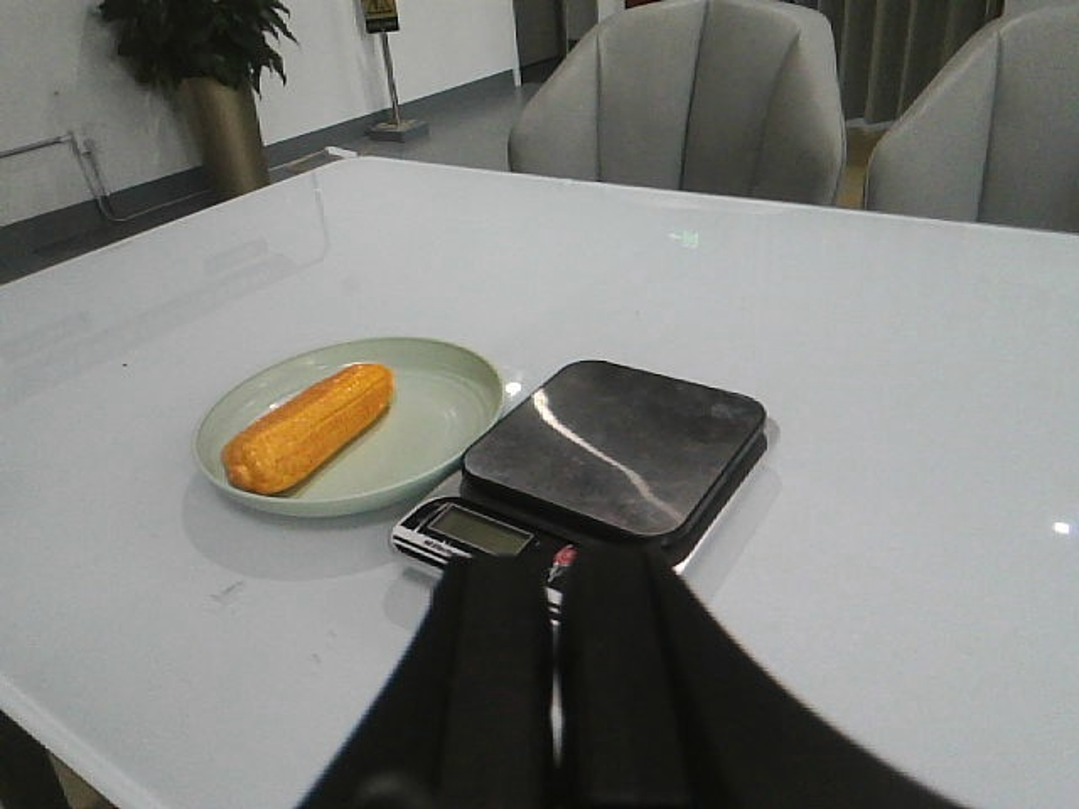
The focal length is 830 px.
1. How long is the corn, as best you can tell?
12.9 cm
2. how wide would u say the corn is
4.4 cm
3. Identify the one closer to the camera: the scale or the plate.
the scale
